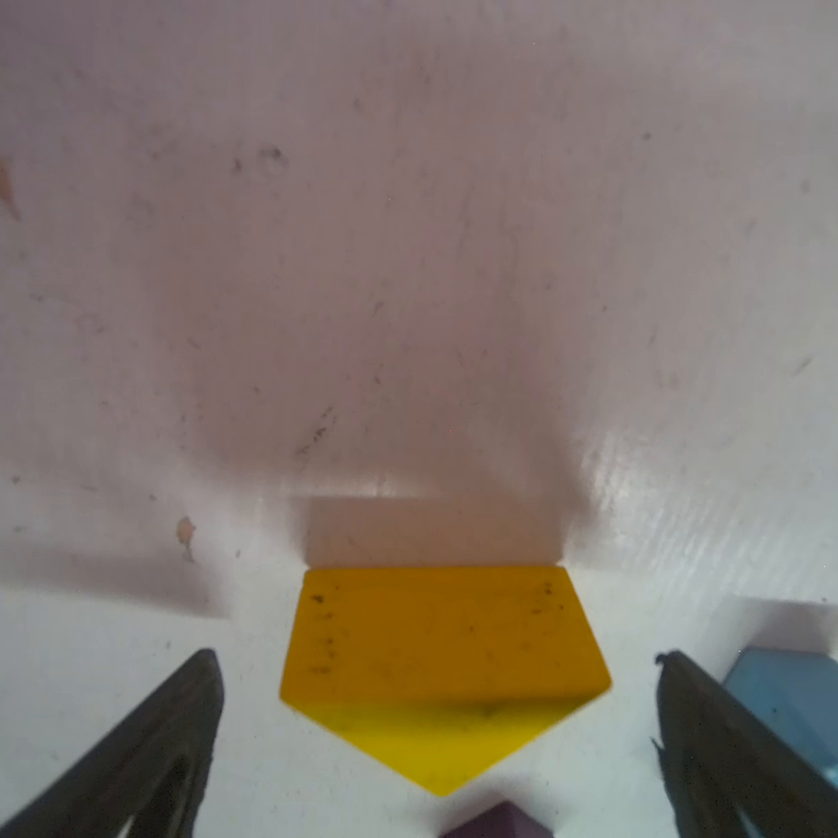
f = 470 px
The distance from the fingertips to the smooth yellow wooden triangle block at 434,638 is 12 mm.
